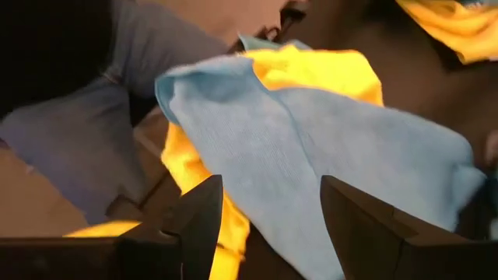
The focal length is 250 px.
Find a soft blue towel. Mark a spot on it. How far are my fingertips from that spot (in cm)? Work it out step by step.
Where the fingertips would meet: at (274, 184), depth: about 10.9 cm
Soft blue towel: at (275, 138), depth: about 22.0 cm
Ahead = object depth - fingertip depth = 22.0 - 10.9 = 11.1 cm
Right of the fingertips: about 1.2 cm
Down from the fingertips: about -2.1 cm
Distance = sqrt(ahead^2 + right^2 + down^2) = sqrt(11.1^2 + 1.2^2 + (-2.1)^2) = 11.4 cm
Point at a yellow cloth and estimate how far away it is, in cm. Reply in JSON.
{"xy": [462, 26], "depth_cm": 31.8}
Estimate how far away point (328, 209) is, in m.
0.096
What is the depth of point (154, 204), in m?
0.282
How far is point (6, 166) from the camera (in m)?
1.280
